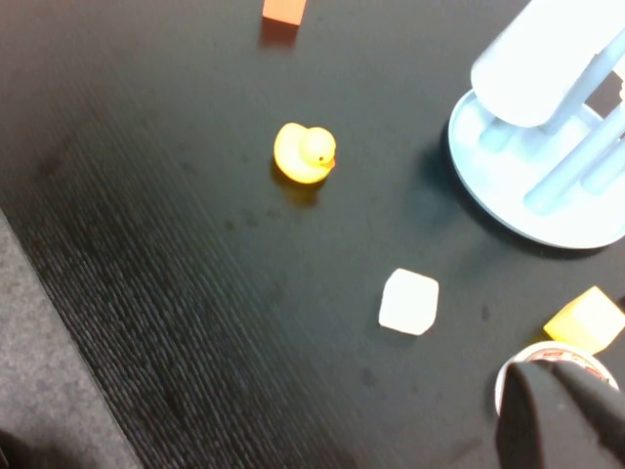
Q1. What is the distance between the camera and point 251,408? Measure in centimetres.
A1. ~37.8 cm.

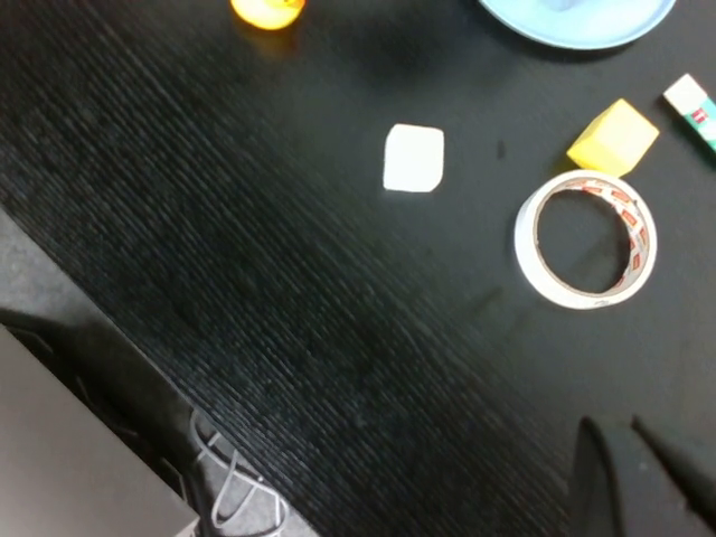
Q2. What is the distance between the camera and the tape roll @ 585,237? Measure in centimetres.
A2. ~46.8 cm.

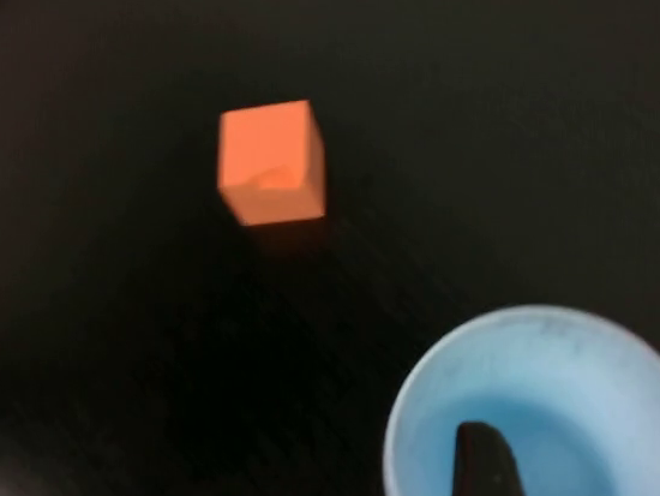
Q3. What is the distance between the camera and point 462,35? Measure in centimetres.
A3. ~34.3 cm.

